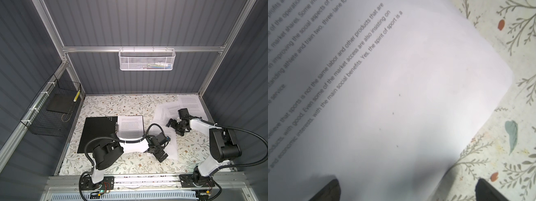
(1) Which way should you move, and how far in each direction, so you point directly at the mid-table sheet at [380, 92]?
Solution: 18 mm left / 53 mm up.
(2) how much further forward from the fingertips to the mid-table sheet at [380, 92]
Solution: ~33 mm.
